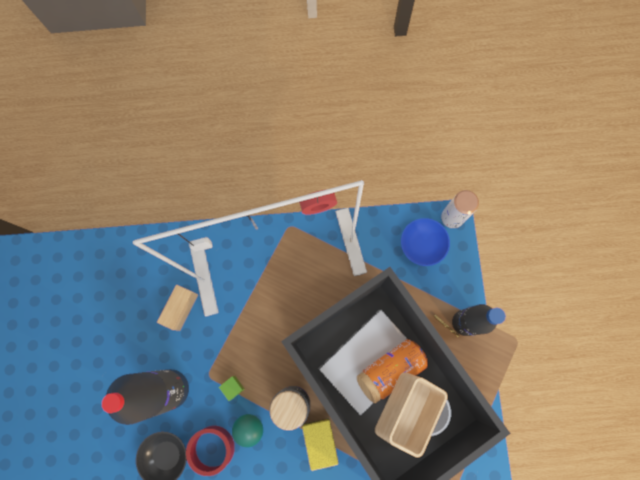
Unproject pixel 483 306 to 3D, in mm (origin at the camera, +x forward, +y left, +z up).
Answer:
(1013, -323, -131)

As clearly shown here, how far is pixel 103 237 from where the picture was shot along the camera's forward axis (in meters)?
1.222

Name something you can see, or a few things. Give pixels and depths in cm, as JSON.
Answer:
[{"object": "bottle", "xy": [145, 395], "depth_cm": 90.2}, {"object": "jar", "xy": [391, 370], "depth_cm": 100.6}]

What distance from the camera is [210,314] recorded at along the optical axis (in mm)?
1167

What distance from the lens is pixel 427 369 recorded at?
1138mm

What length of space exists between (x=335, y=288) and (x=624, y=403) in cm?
127.8

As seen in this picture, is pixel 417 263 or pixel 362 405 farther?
pixel 417 263

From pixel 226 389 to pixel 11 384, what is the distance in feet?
1.622

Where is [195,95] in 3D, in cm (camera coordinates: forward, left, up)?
(207.6, 50.3, 58.4)

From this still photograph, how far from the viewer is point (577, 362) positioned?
1823mm

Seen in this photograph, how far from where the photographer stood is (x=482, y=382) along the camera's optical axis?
113.2 centimetres

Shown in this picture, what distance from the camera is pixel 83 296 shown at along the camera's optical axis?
1.193 meters

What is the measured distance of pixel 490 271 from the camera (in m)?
1.898

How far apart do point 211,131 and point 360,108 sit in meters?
0.600

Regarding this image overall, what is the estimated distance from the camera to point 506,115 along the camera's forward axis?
2028 mm

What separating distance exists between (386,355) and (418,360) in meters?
0.064

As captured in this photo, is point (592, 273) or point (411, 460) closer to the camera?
point (411, 460)

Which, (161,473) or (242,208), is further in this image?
(242,208)
